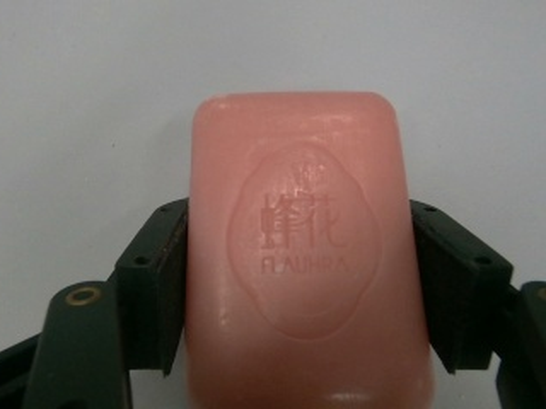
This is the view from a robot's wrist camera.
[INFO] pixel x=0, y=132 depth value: 117 mm
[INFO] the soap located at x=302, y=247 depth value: 78 mm
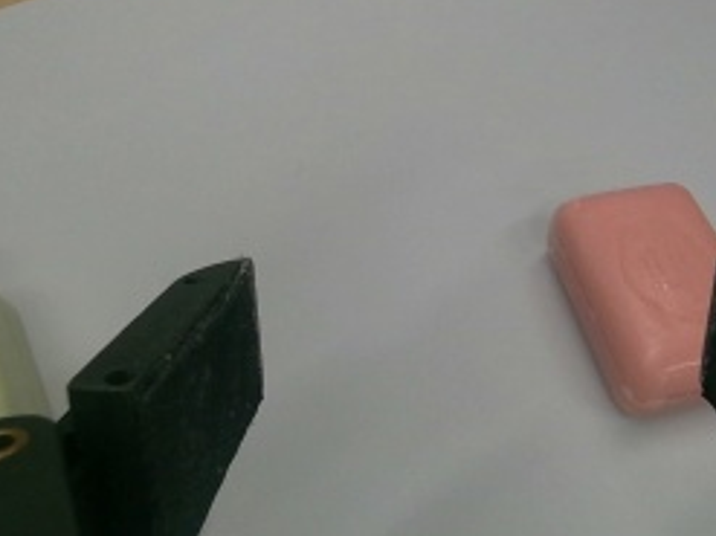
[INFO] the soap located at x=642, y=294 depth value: 193 mm
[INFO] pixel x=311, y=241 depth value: 247 mm
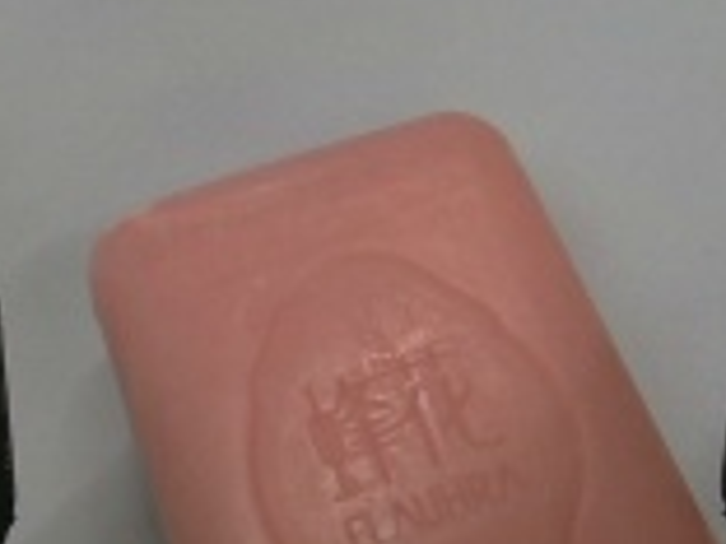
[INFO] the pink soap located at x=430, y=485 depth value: 103 mm
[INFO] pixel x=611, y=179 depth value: 151 mm
